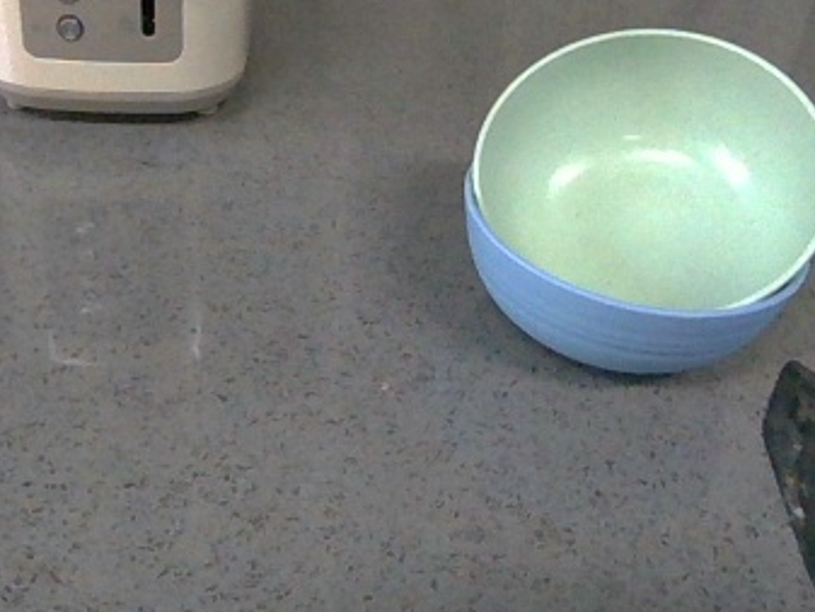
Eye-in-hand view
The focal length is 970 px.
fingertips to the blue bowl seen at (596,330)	27.4 centimeters
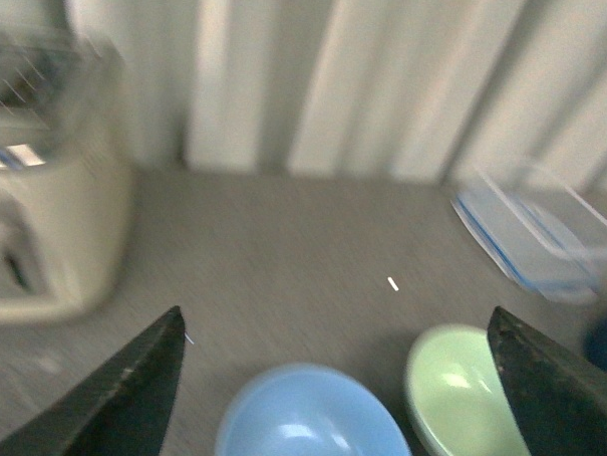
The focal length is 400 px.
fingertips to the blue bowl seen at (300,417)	23.4 centimeters
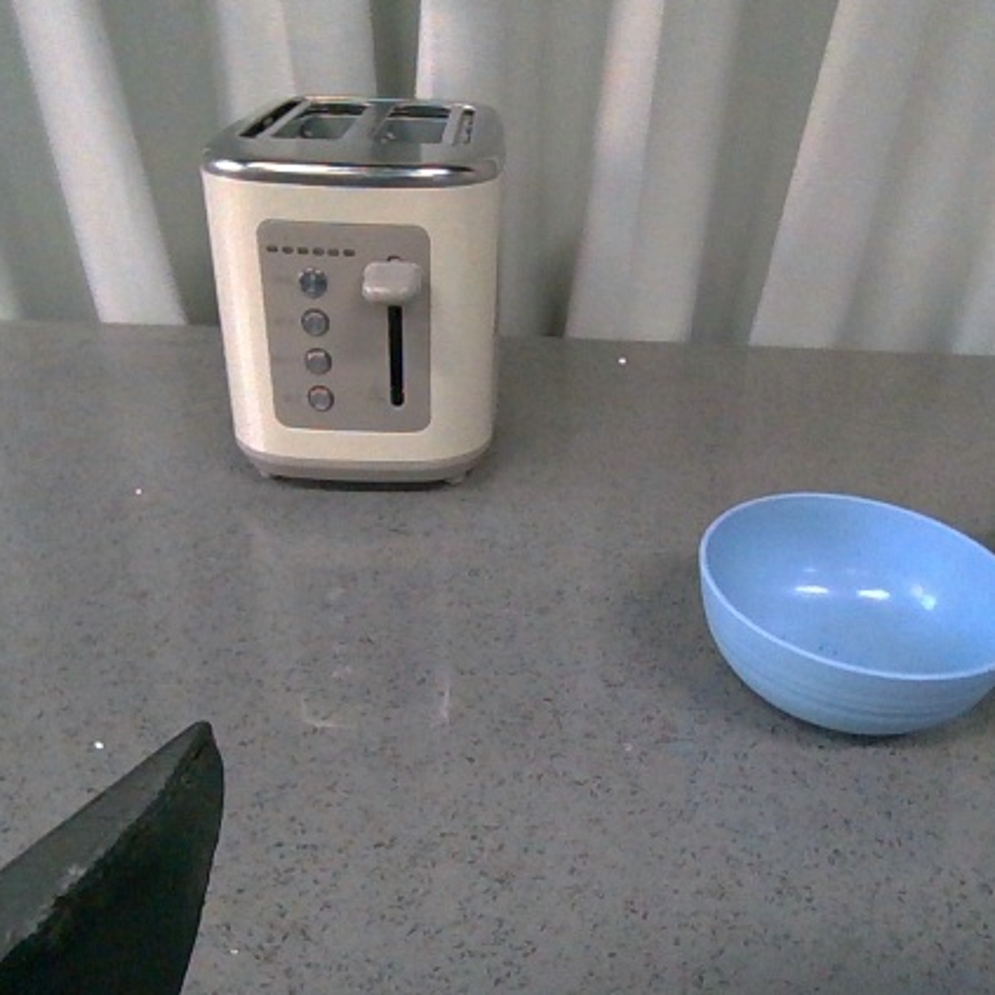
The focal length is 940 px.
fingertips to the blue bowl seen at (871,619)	36.6 centimeters
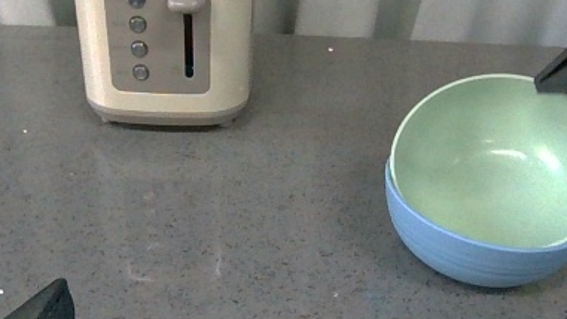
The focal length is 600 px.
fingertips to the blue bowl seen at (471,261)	27.4 centimeters
